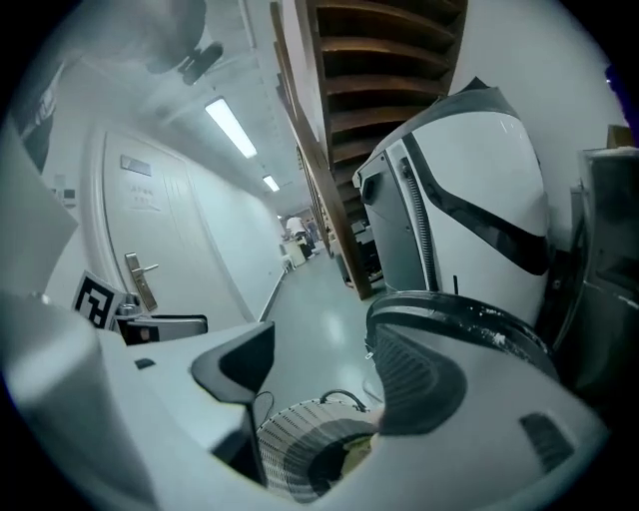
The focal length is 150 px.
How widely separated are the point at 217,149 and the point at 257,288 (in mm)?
2334

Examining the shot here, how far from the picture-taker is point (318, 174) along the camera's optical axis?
122.2cm

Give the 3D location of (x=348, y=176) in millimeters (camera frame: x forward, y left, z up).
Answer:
(1443, -246, 764)

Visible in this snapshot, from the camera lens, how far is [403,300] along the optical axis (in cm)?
22.7

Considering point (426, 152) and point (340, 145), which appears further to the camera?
point (340, 145)

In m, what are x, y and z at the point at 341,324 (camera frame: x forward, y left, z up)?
(1.264, -0.152, -0.672)

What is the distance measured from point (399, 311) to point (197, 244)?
66.29 inches

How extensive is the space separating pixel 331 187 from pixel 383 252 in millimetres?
832

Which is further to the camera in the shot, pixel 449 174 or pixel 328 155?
pixel 328 155

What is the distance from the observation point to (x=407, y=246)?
0.49 meters

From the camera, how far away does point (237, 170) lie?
9.064ft

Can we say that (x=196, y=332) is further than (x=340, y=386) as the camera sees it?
No

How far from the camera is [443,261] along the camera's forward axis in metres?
0.37

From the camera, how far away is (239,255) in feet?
6.29

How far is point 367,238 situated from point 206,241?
1.77m

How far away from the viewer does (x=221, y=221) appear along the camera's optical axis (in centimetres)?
174.1

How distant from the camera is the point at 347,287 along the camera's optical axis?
6.172 feet

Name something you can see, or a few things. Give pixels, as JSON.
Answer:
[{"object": "basket", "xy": [290, 439]}]
